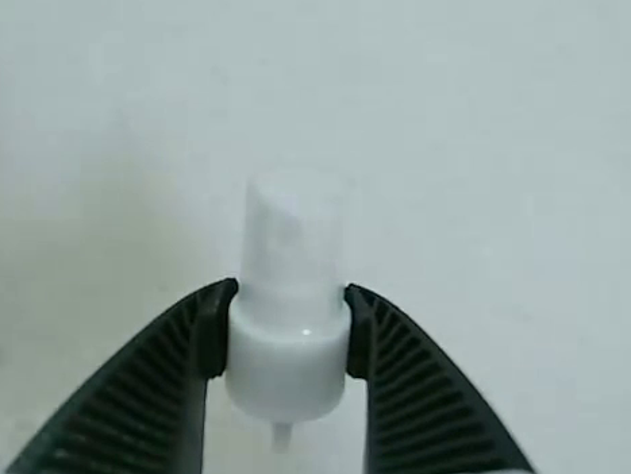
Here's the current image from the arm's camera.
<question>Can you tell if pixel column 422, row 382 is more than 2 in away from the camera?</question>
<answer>Yes.</answer>
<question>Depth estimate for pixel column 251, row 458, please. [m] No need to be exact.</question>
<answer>0.20 m.</answer>
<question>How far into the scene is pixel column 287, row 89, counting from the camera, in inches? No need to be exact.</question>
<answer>8 in.</answer>
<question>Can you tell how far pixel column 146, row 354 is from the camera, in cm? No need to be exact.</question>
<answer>11 cm.</answer>
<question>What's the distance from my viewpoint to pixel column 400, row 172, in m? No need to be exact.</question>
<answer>0.20 m.</answer>
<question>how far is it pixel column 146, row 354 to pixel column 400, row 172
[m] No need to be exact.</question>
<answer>0.11 m.</answer>
